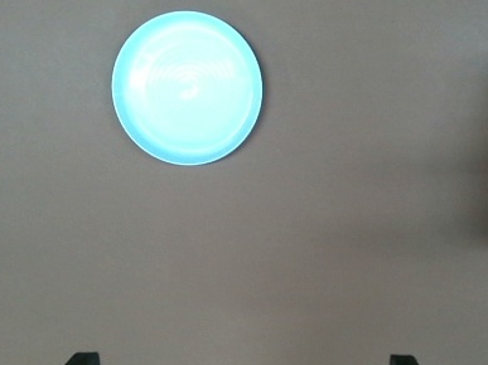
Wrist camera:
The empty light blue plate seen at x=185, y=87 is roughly 18.6 cm across.
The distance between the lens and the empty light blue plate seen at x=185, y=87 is 60.5 cm.
